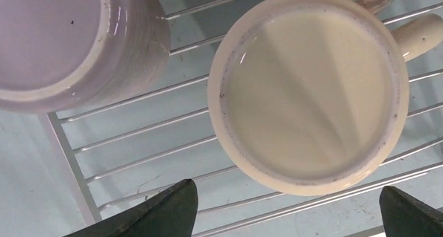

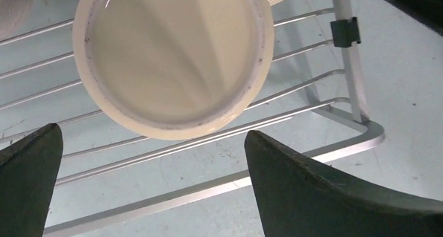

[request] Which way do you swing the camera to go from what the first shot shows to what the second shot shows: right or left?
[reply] right
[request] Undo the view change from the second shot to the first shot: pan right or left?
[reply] right
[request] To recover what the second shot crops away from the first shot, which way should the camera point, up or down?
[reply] up
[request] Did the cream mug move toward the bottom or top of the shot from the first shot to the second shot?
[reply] top
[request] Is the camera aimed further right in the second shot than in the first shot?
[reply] yes
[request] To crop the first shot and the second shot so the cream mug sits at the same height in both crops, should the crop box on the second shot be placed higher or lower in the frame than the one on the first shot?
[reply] higher
